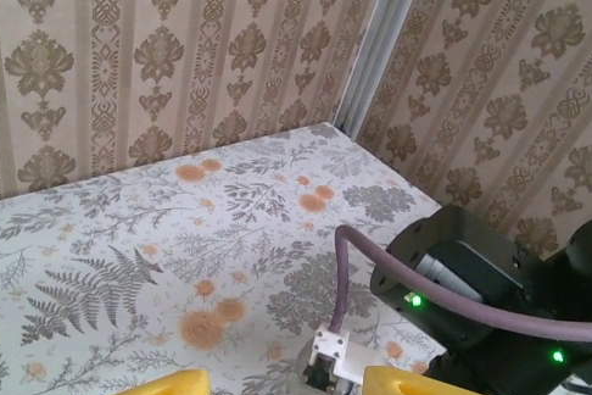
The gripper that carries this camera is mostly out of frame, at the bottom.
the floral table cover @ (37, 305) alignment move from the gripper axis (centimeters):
left: 24 and down: 21
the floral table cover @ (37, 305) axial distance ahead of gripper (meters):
0.30
